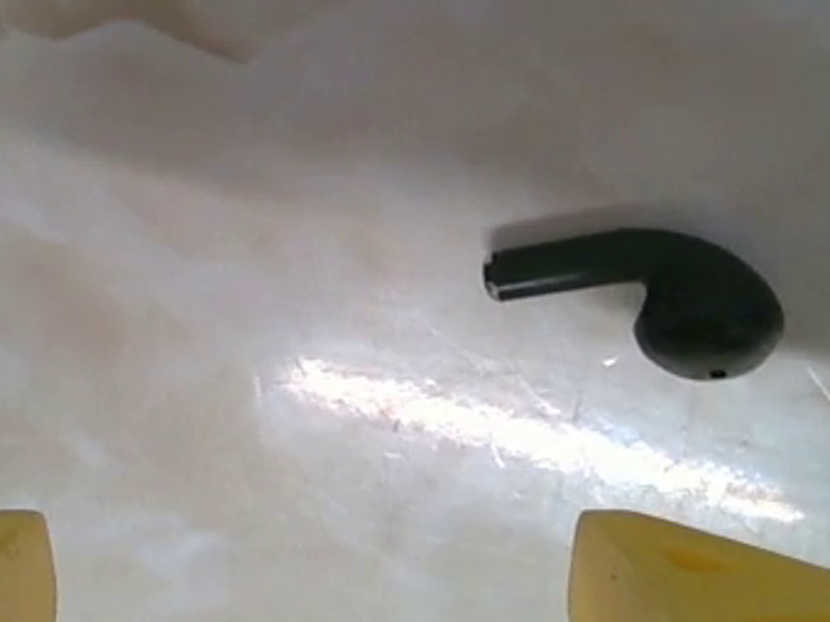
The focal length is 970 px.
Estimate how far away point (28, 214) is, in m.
0.139
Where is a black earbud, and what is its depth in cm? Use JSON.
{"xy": [711, 319], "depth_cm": 10.9}
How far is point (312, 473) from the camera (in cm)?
13.7
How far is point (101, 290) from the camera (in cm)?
13.9
